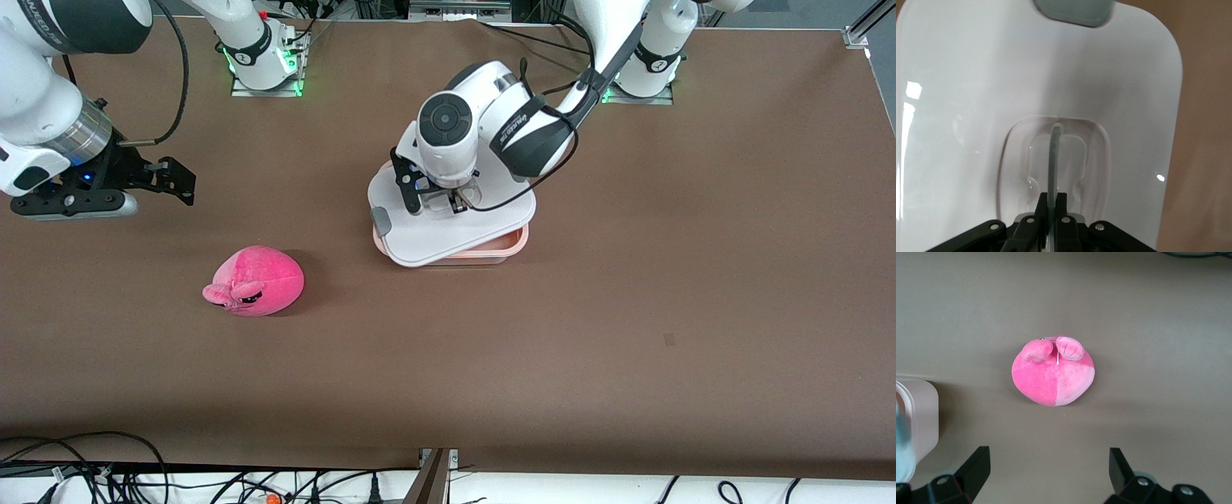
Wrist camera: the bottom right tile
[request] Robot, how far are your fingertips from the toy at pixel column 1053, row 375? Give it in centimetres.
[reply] Distance is 24.9 centimetres.
